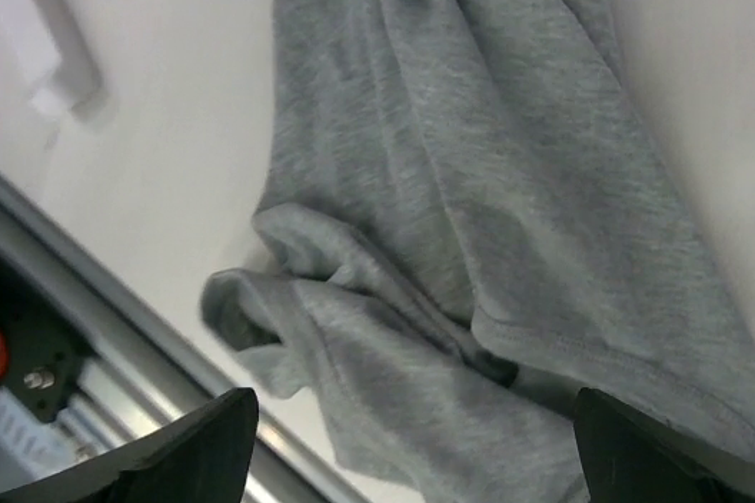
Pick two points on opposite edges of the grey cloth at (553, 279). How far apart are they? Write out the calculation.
Actual size ≈ 15.4 cm
Edge pixels: (314, 387), (689, 218)
Size in pixels = √((689 − 314)² + (387 − 218)²) = 411 px
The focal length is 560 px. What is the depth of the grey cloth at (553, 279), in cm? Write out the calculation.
Depth = focal length × actual size ÷ size in pixels = 560 × 15.4 ÷ 411 = 21.0 cm
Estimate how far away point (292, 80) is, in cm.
24.2
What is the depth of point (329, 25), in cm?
23.0
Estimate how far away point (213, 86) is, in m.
0.27
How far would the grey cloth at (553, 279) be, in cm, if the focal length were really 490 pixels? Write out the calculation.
Depth = focal length × actual size ÷ size in pixels = 490 × 15.4 ÷ 411 = 18.4 cm
